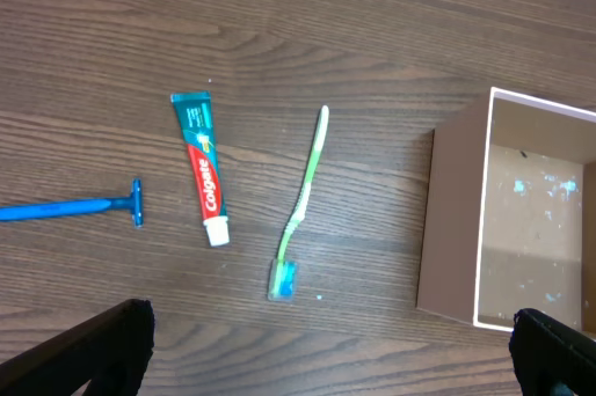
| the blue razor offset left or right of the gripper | 8.9 inches to the left |
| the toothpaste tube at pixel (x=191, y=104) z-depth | 13.6 inches |
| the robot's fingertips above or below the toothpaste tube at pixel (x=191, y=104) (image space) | below |
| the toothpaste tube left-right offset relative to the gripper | 5.0 inches to the left |
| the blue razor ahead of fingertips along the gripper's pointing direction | 7.6 inches |
